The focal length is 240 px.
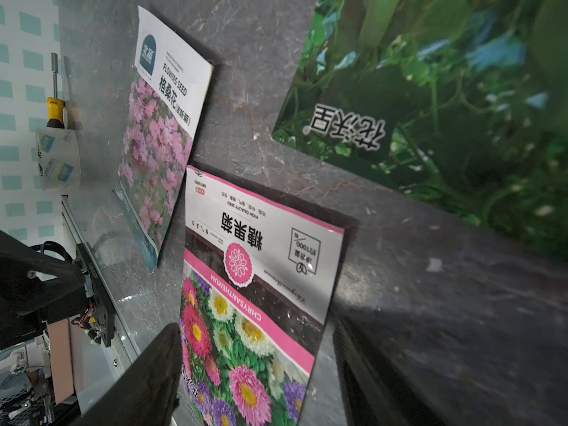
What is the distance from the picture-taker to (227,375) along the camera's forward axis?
0.157m

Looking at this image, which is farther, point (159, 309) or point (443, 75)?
point (159, 309)

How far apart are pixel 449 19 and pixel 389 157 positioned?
37 millimetres

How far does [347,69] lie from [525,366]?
3.78 inches

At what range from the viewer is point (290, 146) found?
0.105m

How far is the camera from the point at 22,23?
0.393 m

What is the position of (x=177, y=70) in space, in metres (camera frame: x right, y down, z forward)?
(-0.073, -0.092, 0.154)

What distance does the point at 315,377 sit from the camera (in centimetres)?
11.4

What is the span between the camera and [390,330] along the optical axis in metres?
0.091

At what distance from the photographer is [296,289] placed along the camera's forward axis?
113mm

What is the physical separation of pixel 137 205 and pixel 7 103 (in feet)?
1.648

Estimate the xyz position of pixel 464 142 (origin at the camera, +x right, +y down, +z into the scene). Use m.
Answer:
(0.049, -0.018, 0.072)

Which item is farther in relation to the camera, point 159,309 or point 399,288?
point 159,309

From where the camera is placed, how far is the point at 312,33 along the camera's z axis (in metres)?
0.094

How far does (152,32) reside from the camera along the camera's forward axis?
0.169m

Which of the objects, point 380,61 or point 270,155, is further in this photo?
point 270,155

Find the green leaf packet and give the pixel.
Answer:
(456, 110)
